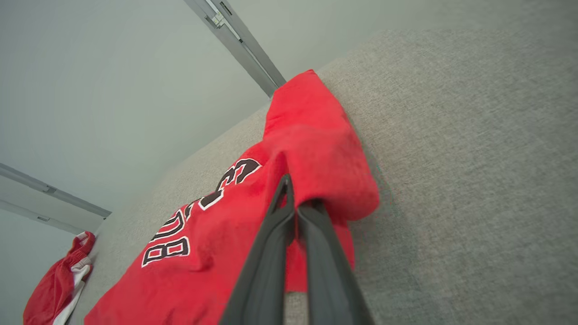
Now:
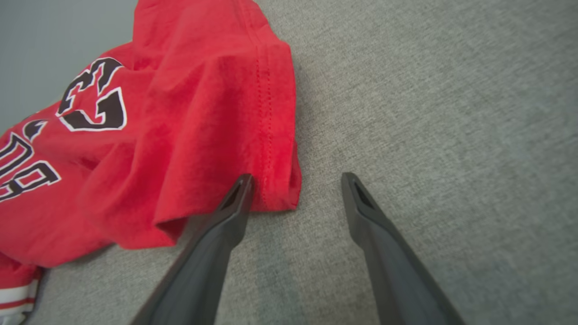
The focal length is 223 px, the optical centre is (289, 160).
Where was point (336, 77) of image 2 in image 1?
[500, 228]
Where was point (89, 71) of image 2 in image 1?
[234, 167]
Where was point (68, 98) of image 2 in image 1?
[219, 189]
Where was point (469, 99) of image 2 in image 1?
out of view
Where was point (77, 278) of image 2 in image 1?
out of view
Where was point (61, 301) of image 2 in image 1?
out of view
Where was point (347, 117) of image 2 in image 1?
[521, 281]
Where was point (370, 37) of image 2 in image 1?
[535, 185]
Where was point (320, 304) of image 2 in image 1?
out of view
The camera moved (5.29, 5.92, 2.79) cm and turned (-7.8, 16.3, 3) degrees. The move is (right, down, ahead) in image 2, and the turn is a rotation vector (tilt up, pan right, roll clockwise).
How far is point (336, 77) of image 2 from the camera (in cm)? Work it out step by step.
Same point in image 1: (500, 228)
Lens distortion: too large to triangulate
Depth ≈ 12.2 cm
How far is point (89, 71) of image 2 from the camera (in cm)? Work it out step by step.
Same point in image 1: (234, 167)
Lens distortion: too large to triangulate
Depth ≈ 18.6 cm
